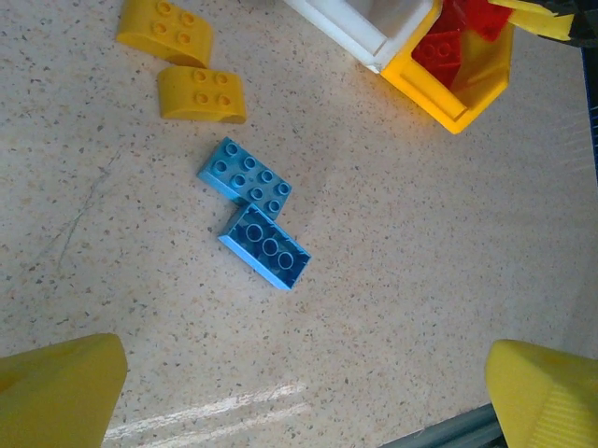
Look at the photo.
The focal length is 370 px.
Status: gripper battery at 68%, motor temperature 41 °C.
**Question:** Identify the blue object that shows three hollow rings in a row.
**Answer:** an upside-down toy building brick

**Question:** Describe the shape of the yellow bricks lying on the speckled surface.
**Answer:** They are blocks with a curved side and round studs on top.

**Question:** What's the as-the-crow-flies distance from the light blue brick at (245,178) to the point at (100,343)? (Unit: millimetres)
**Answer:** 184

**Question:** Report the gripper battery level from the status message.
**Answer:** 68%

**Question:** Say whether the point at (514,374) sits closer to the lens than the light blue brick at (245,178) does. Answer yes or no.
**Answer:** Yes

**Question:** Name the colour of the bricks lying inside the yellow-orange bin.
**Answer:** red

